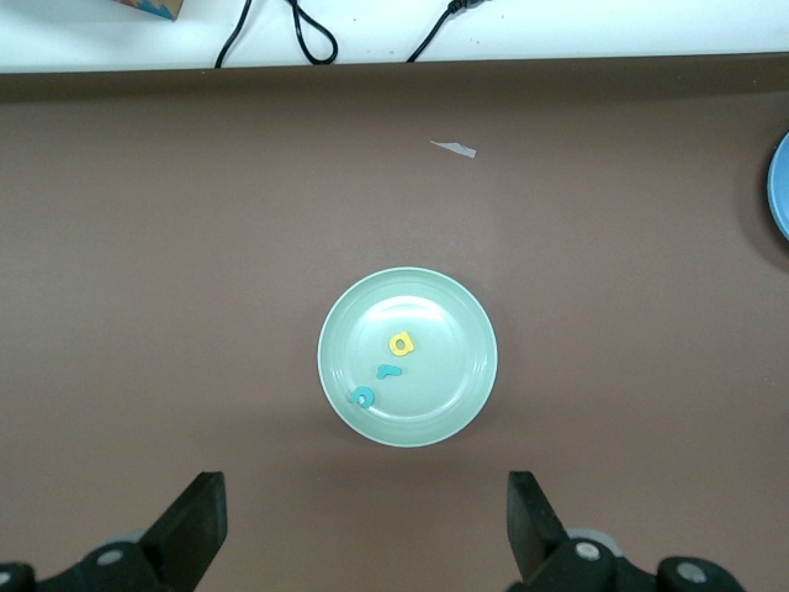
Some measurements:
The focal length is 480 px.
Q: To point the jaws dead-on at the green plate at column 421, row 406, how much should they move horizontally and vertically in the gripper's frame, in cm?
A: right 3.5cm; down 8.9cm
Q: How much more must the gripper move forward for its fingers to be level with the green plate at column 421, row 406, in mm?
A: 369mm
